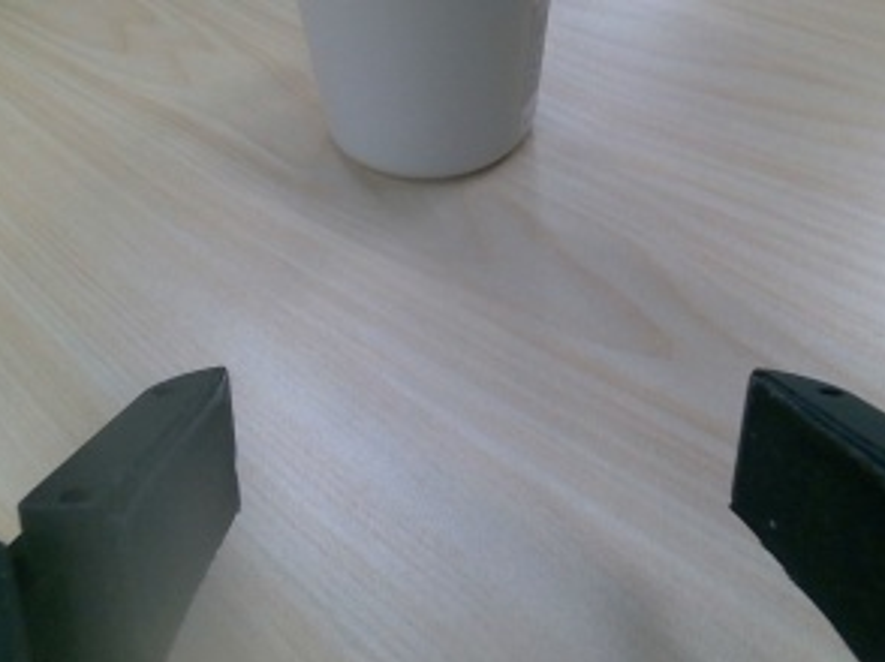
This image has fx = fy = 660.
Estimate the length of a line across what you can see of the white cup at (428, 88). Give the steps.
Physical size ≈ 6.4 cm
Opposite edges: (320, 88), (537, 88)
Size in pixels = 537 − 320 = 217 px
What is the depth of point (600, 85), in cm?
23.2
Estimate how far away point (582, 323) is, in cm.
17.2
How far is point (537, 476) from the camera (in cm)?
14.9
